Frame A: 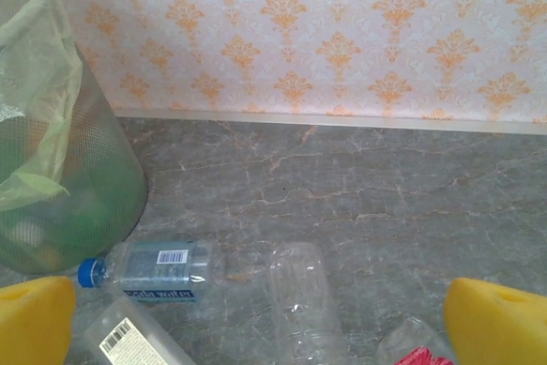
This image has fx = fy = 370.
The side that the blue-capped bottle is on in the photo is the left.
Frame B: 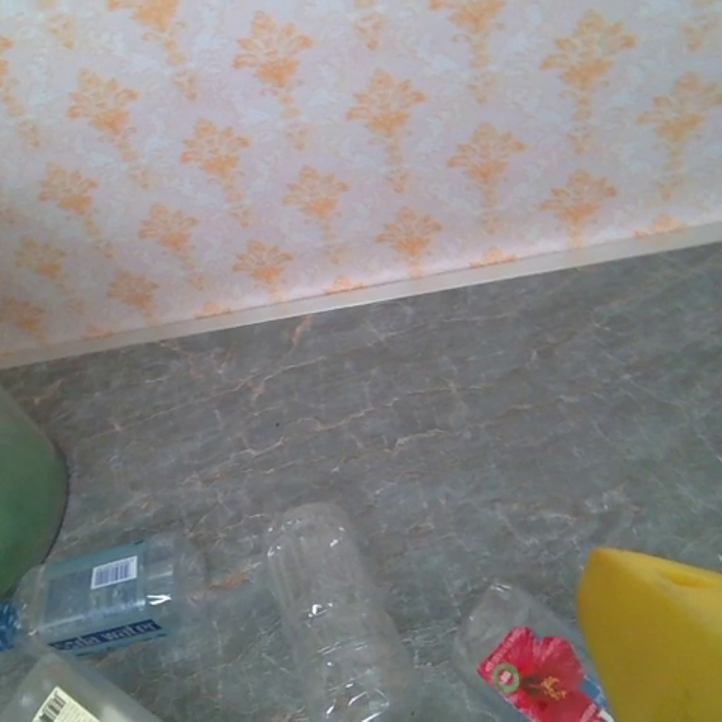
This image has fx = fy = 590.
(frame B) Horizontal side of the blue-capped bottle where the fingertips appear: right
